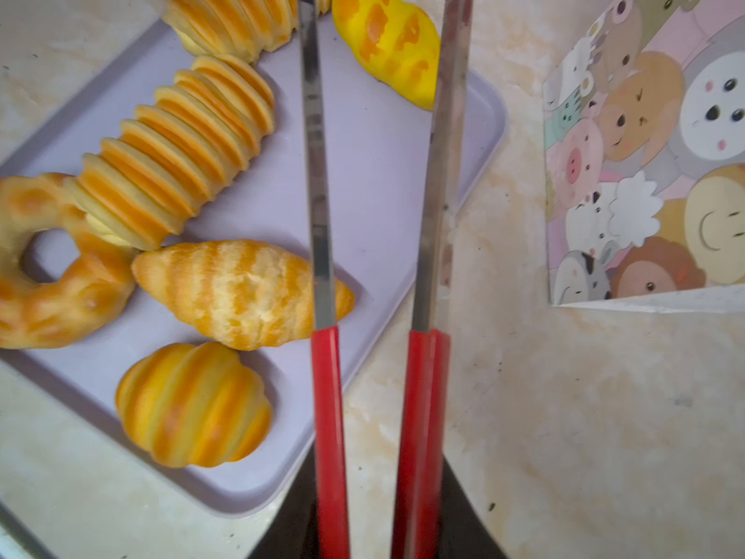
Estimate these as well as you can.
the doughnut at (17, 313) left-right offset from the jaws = 21 cm to the left
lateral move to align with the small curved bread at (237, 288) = 8 cm to the left
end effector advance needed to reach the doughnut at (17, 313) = 9 cm
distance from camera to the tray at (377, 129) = 27 cm
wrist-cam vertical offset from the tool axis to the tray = 7 cm up
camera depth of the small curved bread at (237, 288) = 19 cm
